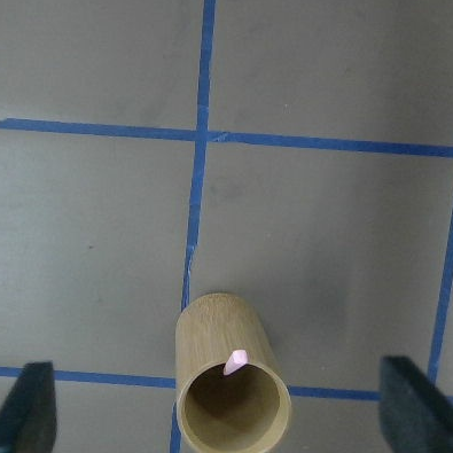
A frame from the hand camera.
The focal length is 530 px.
Input: Where's the wooden pot near (234,397) relative to the claw, left or right?
Output: Pretty sure it's right.
Input: With 170 mm more along my pointing direction, would I still be short of the wooden pot near (234,397)? Answer yes or no.
Output: yes
Input: How far do you have to raise or lower the gripper, in its own frame, to point straight at the wooden pot near (234,397)?
Output: Just 153 mm down.
